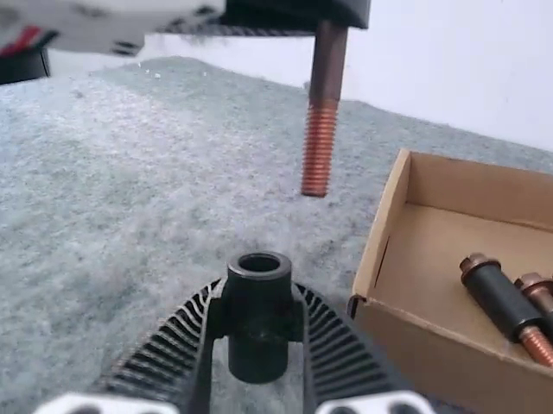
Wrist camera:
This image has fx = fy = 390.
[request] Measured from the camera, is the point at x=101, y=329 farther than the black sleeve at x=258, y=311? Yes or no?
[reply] yes
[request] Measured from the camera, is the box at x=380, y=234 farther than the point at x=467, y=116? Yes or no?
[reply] no
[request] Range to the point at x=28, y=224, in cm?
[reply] about 24.8 centimeters
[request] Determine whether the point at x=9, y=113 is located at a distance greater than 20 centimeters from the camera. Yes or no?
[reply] yes
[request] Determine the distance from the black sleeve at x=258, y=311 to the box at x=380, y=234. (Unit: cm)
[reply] about 9.4 centimeters
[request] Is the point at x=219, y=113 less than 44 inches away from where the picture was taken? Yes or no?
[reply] yes
